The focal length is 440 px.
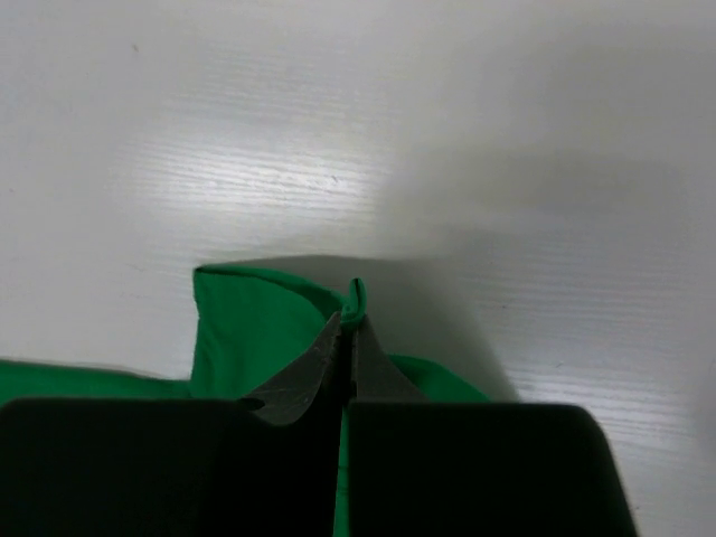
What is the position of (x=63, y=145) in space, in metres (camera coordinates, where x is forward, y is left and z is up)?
(0.216, 0.151, 0.059)

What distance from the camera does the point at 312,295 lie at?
213 mm

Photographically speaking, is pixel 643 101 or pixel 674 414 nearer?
pixel 643 101

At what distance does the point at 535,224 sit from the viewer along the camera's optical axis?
202 mm

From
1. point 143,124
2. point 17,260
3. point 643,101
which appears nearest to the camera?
point 643,101

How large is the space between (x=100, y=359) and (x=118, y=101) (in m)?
0.143

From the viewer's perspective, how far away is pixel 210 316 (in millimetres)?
225

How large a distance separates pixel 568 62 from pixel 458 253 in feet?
0.306

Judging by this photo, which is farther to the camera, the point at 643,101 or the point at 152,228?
the point at 152,228

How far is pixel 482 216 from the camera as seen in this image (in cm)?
20.3

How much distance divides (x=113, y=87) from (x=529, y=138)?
0.634 ft

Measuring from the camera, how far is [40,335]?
24.9cm

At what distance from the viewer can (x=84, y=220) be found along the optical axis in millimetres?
226

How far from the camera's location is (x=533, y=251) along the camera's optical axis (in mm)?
205

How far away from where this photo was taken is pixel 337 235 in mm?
213

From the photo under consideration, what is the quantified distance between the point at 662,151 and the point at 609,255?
4.9 cm

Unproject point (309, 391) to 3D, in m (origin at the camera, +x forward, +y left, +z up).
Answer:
(0.082, 0.011, -0.023)

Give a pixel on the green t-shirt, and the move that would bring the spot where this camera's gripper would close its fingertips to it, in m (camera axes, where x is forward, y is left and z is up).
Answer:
(245, 324), offset (0.073, 0.056, -0.011)
